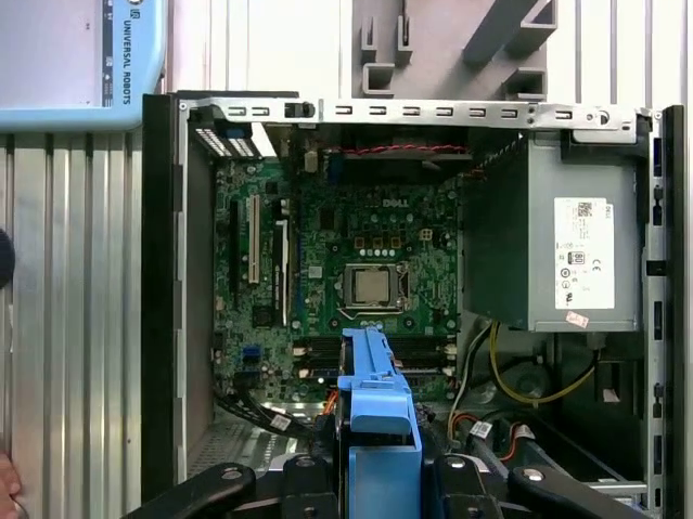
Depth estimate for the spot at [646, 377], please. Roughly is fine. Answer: Around 0.29 m
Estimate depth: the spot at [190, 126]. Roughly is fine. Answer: Around 0.29 m
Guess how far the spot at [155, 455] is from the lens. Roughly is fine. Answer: Around 0.27 m
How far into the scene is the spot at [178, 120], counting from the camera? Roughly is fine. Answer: Around 0.28 m
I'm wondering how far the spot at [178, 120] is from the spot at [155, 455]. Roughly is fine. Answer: Around 0.22 m
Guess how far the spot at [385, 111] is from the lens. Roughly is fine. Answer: Around 0.28 m
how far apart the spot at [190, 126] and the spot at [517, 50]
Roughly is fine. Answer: Around 0.35 m
